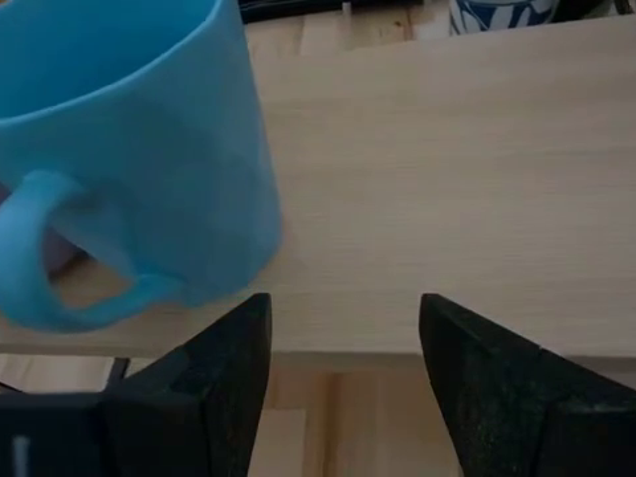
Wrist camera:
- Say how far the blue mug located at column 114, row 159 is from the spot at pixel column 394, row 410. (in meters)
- Around 0.235 m, point to point.
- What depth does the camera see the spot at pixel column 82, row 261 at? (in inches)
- About 7.7 in.
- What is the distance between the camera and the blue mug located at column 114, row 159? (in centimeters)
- About 10.2 cm.
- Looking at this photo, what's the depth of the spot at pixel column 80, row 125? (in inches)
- Around 3.7 in.
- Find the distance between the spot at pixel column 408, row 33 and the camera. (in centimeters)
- It's roughly 53.1 cm from the lens.
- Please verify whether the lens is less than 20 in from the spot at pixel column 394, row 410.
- Yes.
